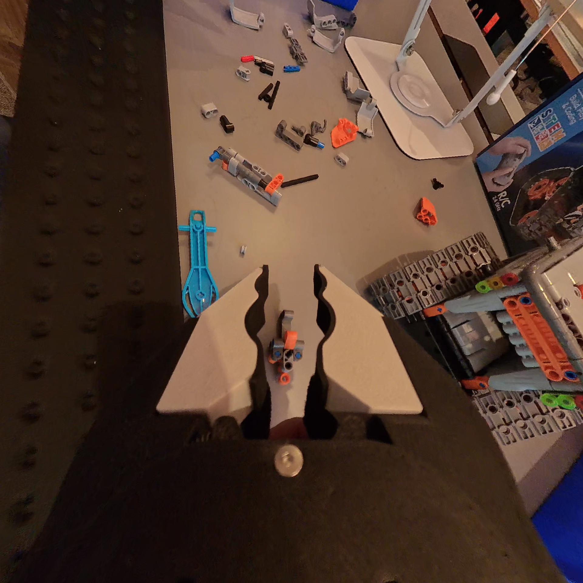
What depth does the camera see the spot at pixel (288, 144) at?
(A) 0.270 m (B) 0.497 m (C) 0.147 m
A
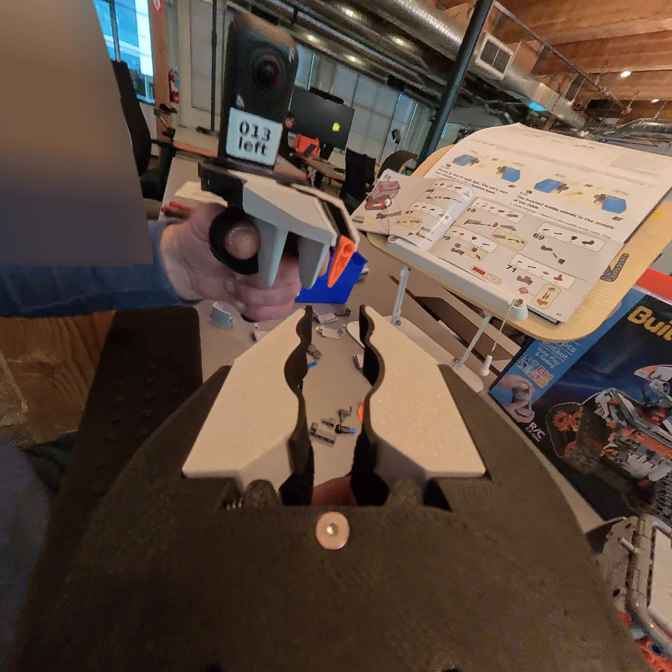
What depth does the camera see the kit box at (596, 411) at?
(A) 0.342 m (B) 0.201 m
A
